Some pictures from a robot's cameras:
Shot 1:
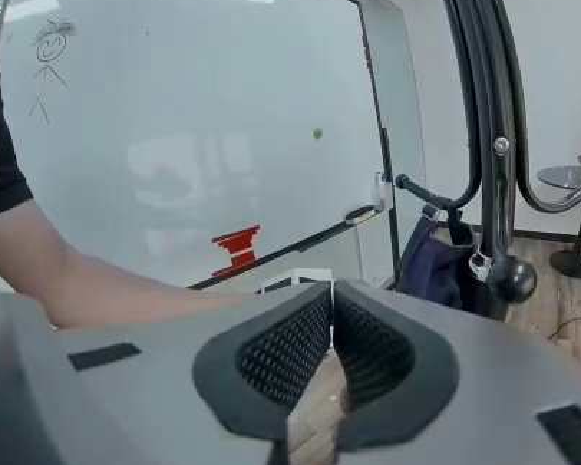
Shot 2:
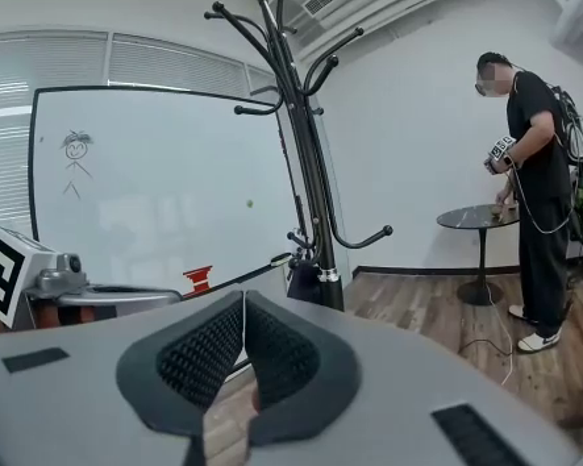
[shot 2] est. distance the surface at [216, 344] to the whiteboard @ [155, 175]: 74cm
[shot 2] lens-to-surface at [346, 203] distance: 241cm
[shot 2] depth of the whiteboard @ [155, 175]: 60cm
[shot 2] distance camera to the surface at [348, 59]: 190cm
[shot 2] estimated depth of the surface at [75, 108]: 35cm
